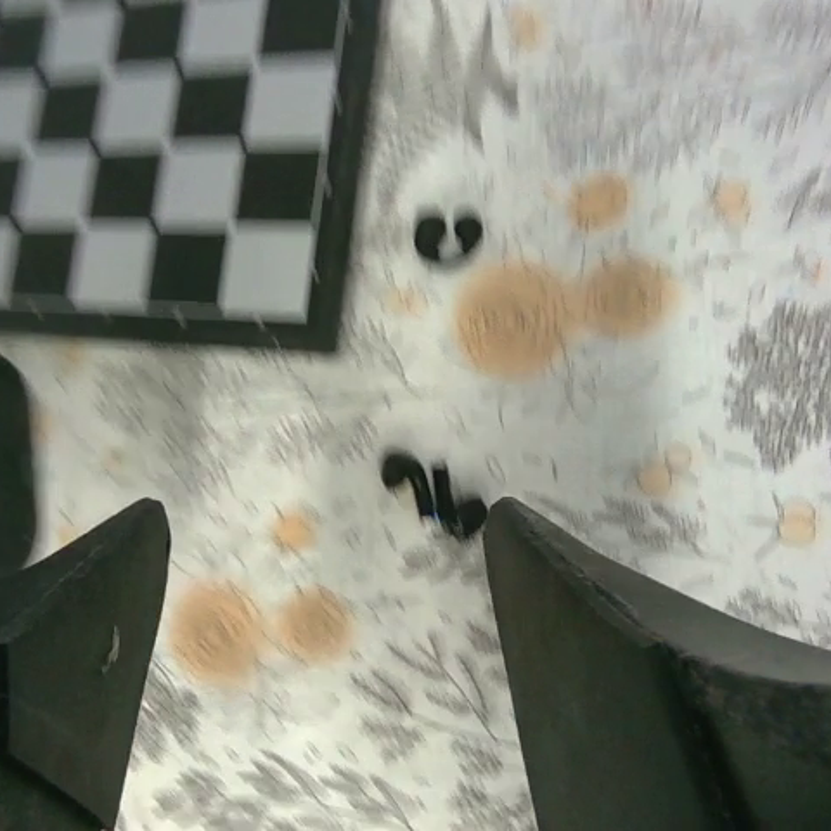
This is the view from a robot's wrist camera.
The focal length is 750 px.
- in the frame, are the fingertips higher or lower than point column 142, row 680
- higher
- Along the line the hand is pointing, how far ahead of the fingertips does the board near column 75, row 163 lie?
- 0.219m
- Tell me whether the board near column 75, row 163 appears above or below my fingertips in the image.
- above
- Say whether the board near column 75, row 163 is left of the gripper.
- yes
